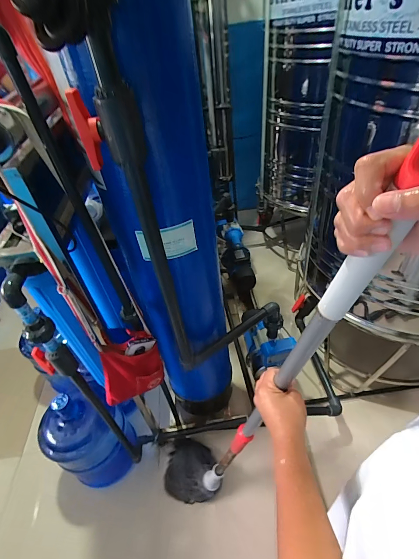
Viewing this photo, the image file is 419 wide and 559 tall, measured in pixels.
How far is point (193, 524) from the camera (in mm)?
1038

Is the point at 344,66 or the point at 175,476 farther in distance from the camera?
the point at 175,476

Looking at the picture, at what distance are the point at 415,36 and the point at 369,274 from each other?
24.34 inches

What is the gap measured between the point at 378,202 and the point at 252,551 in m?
1.214

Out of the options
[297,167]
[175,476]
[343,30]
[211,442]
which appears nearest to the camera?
[343,30]

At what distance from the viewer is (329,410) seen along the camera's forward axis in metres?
1.083

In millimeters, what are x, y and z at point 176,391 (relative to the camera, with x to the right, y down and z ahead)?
(-124, 421, 1127)

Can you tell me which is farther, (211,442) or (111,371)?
(211,442)

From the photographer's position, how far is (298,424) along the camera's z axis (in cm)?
41.1

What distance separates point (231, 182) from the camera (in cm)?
190.4

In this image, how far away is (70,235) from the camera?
599 mm

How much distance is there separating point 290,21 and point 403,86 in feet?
2.567

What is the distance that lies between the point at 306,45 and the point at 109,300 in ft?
4.100

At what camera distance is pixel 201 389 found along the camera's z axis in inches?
43.64

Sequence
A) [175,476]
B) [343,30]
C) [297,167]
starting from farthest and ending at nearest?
1. [297,167]
2. [175,476]
3. [343,30]

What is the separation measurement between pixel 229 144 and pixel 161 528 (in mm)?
1924

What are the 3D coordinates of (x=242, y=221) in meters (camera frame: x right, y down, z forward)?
(0.283, -0.500, 2.562)

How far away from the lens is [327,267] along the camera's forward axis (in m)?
1.089

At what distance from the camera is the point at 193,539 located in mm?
1004

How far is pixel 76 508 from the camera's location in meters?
1.026

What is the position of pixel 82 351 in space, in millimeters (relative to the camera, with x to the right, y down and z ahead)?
(-349, 198, 819)

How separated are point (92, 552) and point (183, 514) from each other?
30.6 centimetres

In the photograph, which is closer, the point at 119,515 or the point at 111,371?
the point at 111,371
